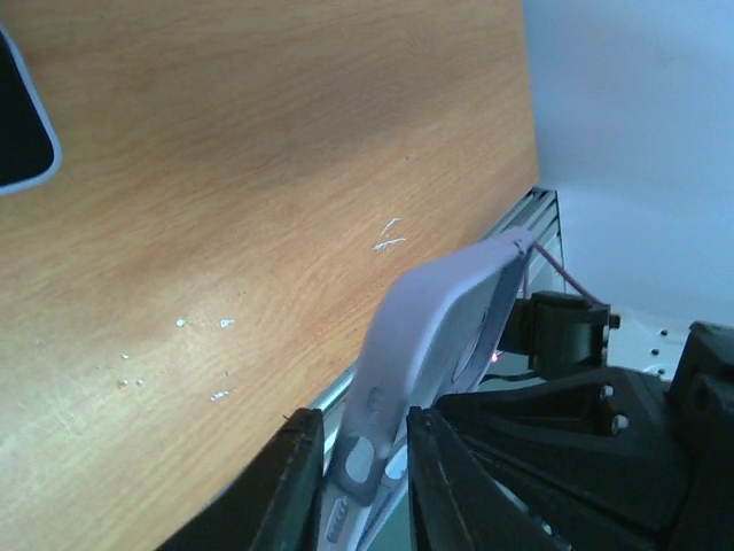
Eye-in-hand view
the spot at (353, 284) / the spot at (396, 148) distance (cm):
12.8
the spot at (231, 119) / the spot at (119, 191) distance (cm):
8.0
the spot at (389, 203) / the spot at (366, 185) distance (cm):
3.4
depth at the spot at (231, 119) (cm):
27.1
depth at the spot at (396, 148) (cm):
39.7
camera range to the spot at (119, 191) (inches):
8.9
